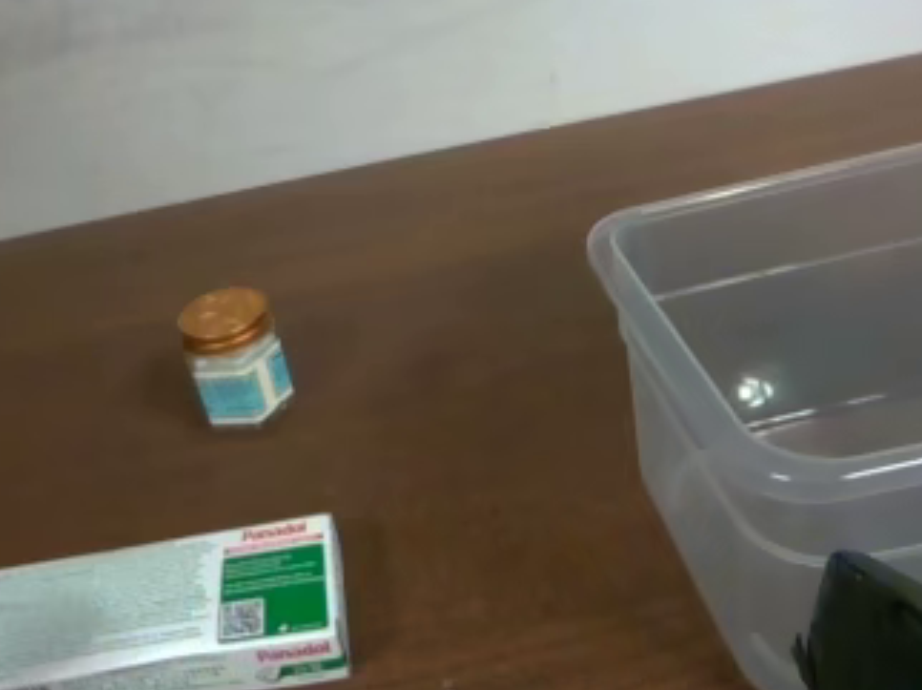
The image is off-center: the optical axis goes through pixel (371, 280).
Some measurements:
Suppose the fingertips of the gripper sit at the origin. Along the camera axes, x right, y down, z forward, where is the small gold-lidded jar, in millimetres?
(-57, -12, 294)

